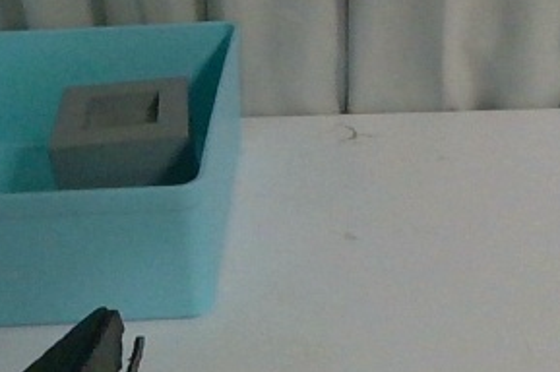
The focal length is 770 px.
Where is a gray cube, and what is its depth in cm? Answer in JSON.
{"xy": [119, 132], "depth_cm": 50.2}
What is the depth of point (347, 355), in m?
0.45
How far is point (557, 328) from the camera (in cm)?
46.0
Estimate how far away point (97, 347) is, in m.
0.09
